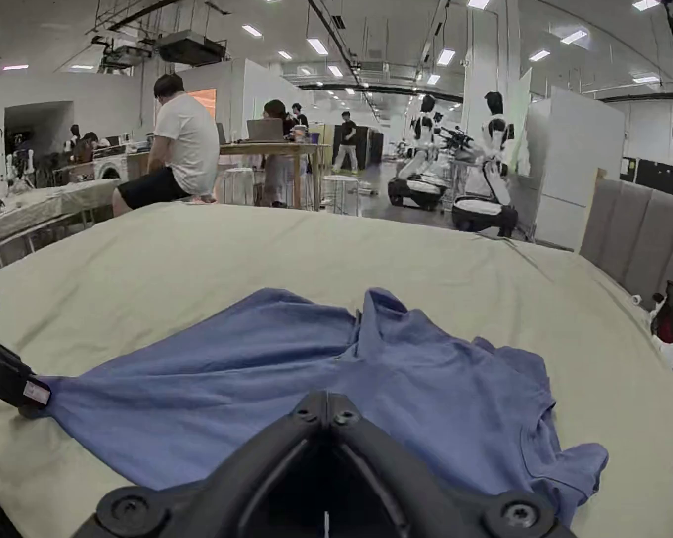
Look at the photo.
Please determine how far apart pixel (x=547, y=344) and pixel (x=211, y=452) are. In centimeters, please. 52.4
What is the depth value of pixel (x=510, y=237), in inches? 103.3
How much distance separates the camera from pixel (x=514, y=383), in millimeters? 292
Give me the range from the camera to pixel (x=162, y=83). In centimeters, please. 128.5
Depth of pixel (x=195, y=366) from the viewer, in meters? 0.315
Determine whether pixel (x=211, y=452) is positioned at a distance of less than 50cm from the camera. yes
